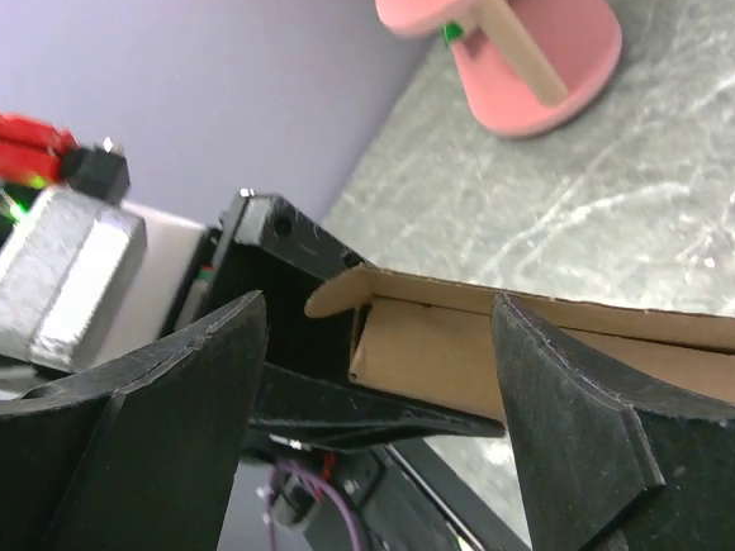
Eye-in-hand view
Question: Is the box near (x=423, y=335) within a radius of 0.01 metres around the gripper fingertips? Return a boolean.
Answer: False

